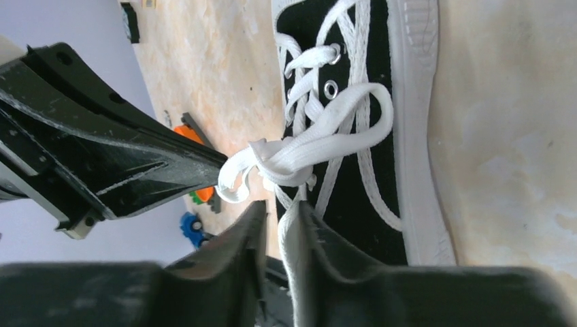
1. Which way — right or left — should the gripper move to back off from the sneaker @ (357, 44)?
Left.
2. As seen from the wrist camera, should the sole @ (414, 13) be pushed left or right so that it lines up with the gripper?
Left.
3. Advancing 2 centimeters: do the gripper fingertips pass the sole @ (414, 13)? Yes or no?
No.
